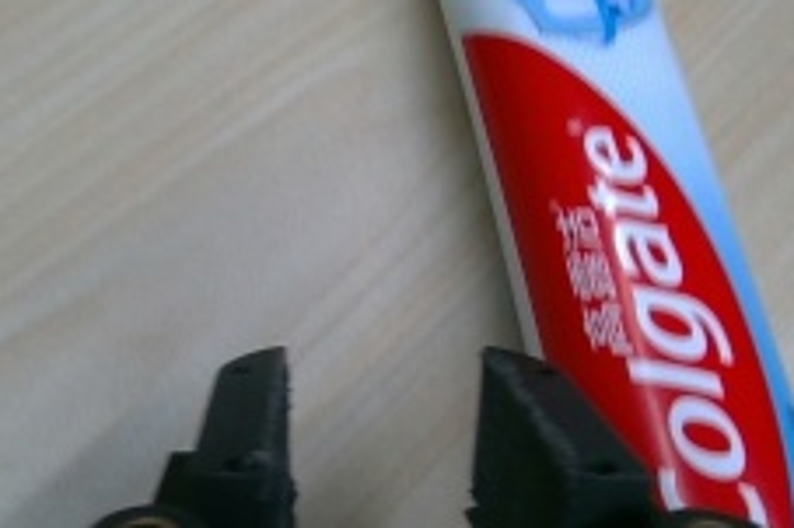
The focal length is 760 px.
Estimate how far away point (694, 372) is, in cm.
11.6
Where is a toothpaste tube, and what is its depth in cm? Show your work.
Position in the image: (634, 295)
Endpoints: (523, 312), (735, 239)
Size in the image = sqrt((735 - 523)^2 + (312 - 239)^2) = 224 px
True size ≈ 3.7 cm
Distance from the camera = focal length * true size / size in the image = 760 * 3.7 / 224 = 12.6 cm
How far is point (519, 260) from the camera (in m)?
0.132
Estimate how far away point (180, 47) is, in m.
0.164
